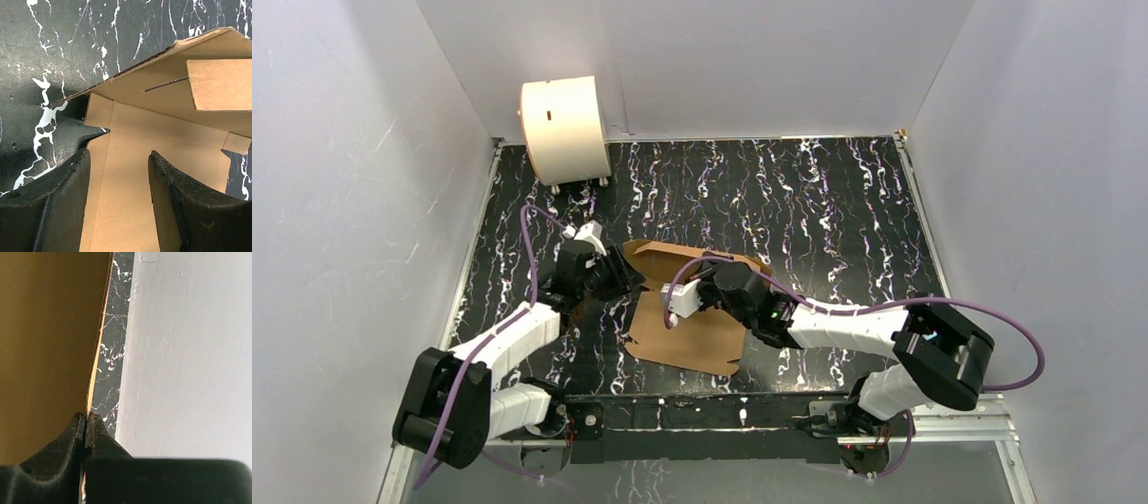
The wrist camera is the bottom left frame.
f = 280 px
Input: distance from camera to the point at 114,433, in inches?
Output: 26.0
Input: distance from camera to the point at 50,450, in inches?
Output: 3.5
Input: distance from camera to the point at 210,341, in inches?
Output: 23.0
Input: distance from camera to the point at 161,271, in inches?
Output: 23.1
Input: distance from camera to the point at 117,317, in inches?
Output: 21.4
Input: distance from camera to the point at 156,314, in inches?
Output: 23.8
